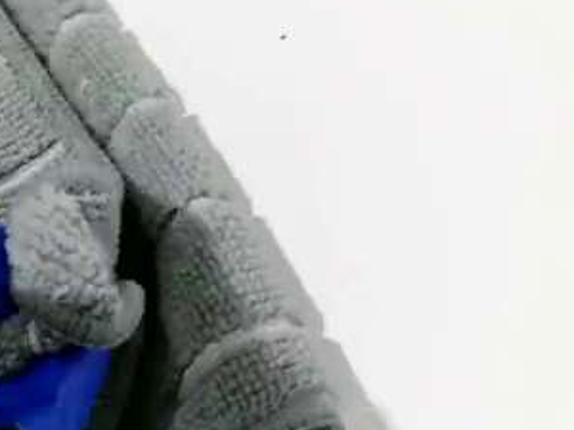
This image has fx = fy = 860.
spatial distance the spot at pixel x=488, y=18 to the spot at pixel x=232, y=171 (m): 0.053
camera depth of the spot at pixel x=196, y=100 (m): 0.171
the spot at pixel x=551, y=379 distance from viewpoint (m): 0.137
excess range of the spot at pixel x=393, y=387 relative to the spot at pixel x=39, y=354 (m): 0.032
spatial distance the spot at pixel x=551, y=379 to the spot at pixel x=370, y=320 (m): 0.030
